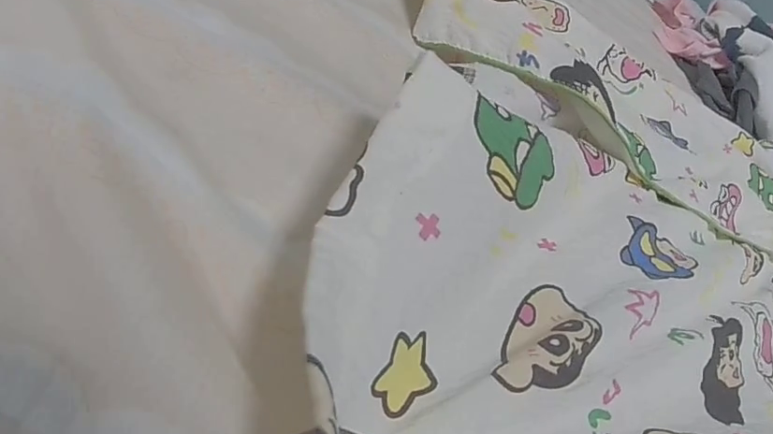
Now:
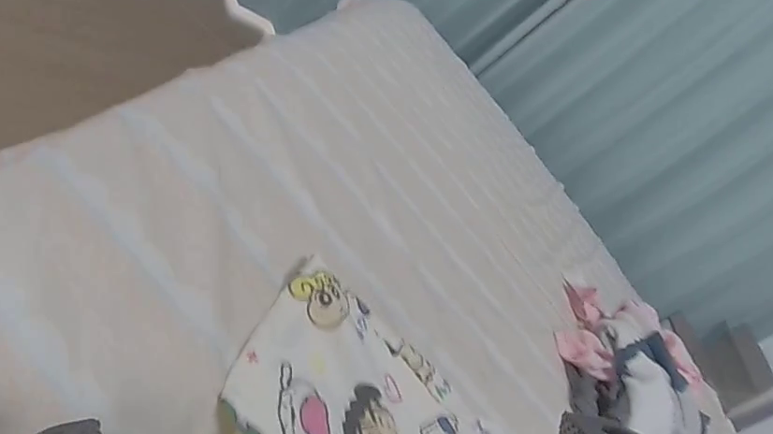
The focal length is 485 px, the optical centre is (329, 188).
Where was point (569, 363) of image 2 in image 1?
[678, 57]
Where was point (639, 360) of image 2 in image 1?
[747, 35]
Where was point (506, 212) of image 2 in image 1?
out of view
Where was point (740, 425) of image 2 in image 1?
out of view
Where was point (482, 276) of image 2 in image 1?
out of view
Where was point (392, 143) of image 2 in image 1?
out of view
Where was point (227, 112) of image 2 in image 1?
out of view
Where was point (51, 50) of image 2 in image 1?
out of view
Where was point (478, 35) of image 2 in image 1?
out of view
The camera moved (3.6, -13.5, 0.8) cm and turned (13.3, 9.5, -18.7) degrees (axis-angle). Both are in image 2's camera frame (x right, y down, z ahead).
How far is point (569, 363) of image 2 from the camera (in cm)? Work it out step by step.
Match in image 1: (678, 57)
Lens distortion: too large to triangulate
Depth by eye ≈ 58.5 cm
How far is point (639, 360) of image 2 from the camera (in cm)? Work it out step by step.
Match in image 1: (747, 35)
Lens distortion: too large to triangulate
Depth by eye ≈ 55.7 cm
